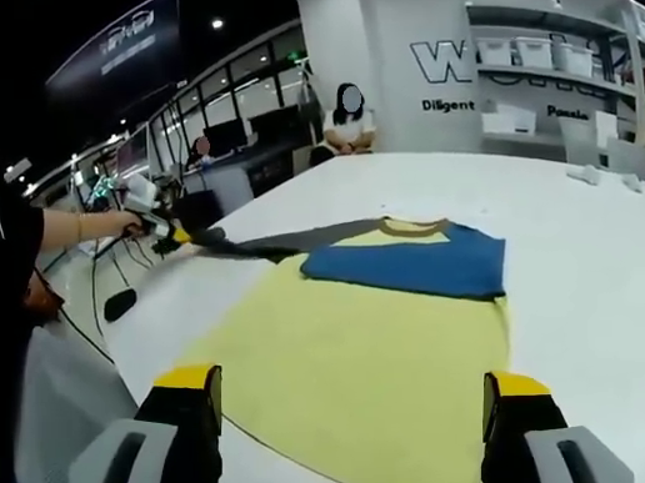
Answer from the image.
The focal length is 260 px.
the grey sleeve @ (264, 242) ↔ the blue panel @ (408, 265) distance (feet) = 1
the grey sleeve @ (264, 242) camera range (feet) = 2
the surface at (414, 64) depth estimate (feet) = 7
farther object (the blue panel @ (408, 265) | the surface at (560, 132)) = surface at (560, 132)
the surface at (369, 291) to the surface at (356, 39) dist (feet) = 9
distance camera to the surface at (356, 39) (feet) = 6
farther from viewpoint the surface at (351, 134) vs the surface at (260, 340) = surface at (351, 134)
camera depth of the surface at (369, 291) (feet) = 1
